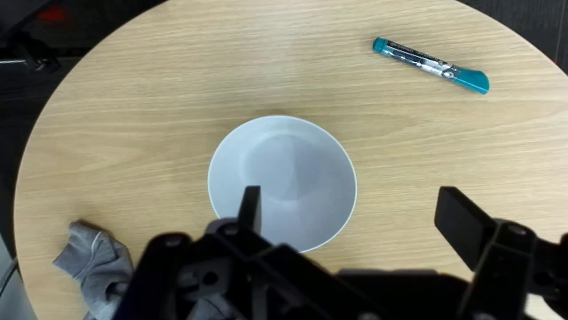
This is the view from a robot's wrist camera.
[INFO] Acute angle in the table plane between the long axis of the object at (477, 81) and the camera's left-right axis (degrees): 19 degrees
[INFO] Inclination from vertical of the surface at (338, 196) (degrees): 22 degrees
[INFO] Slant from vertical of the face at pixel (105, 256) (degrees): 75 degrees
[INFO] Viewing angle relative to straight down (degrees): 20 degrees
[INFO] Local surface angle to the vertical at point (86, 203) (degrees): 90 degrees
